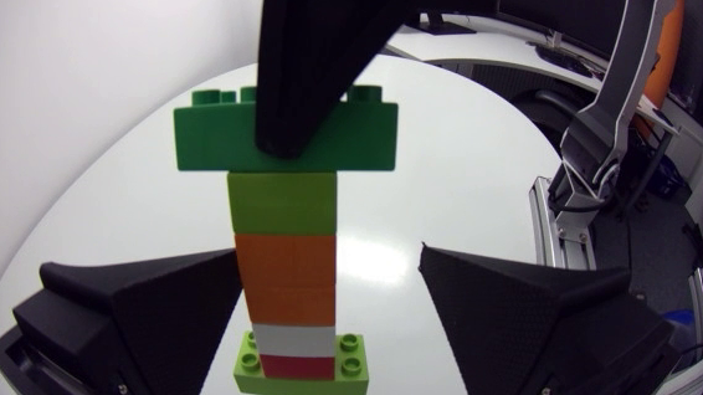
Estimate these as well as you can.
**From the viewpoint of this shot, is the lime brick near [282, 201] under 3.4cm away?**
no

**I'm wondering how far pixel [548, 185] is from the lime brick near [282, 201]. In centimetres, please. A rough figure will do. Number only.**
41

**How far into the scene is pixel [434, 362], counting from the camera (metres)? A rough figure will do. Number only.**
0.23

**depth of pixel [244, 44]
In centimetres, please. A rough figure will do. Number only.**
88

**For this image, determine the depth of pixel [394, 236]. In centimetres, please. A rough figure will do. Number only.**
34

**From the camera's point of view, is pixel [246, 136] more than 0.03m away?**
yes

